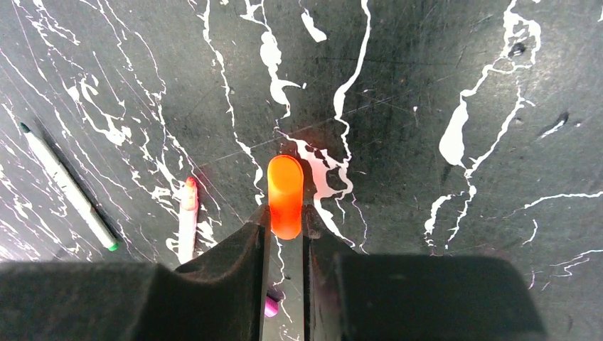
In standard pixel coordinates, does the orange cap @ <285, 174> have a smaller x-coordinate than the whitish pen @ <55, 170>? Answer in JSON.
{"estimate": "no"}
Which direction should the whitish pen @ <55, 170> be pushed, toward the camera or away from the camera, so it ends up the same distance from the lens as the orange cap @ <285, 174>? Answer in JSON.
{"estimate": "toward the camera"}
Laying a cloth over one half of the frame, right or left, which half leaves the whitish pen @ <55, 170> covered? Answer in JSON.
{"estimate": "left"}
